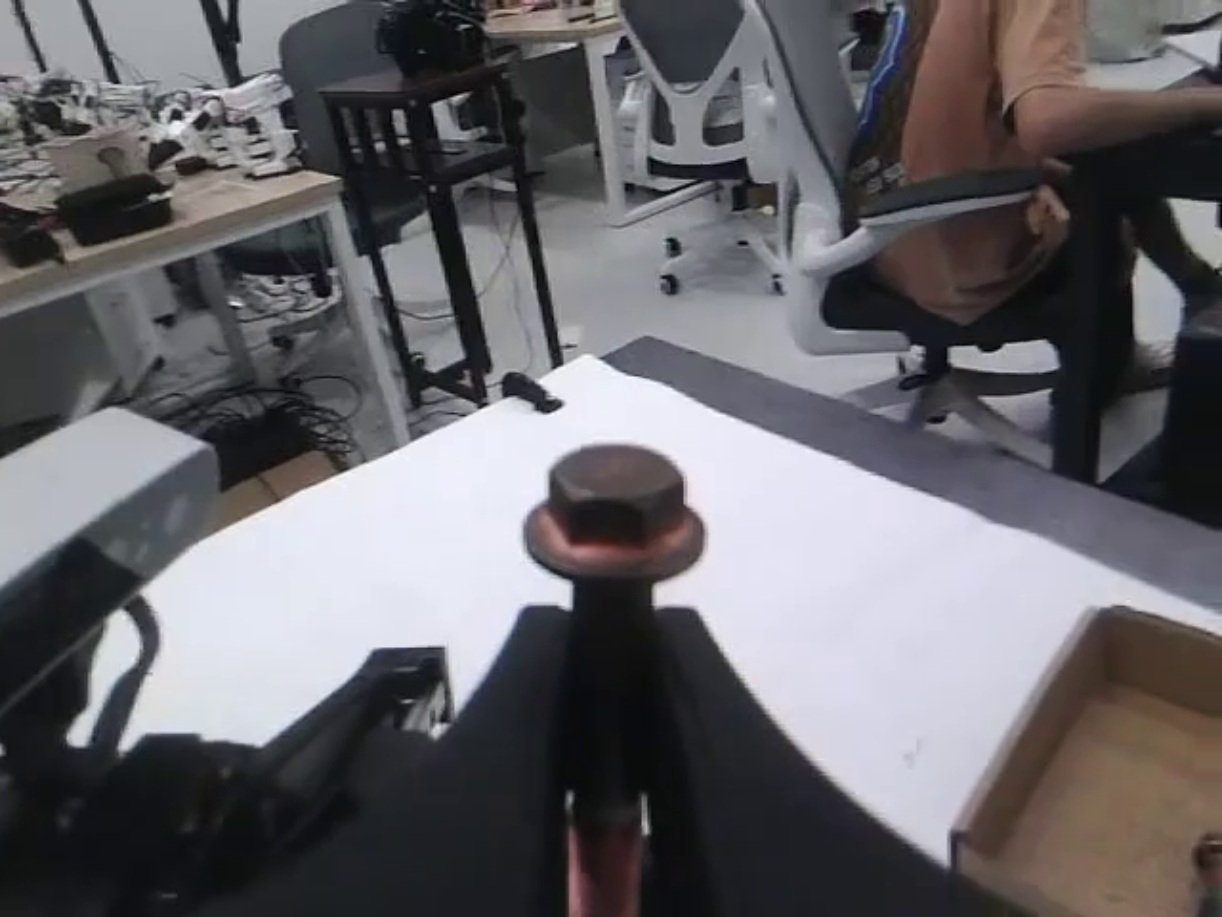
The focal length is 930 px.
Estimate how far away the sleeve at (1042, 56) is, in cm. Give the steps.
Actual size: about 11.6 cm
Edges: (997, 56), (1083, 56)
Apparent size = 1083 - 997 = 86 px
Depth = focal length * actual size / apparent size = 930 * 11.6 / 86 = 125.4 cm
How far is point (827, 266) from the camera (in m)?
1.60
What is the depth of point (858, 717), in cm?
46.3
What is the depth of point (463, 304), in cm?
230.1
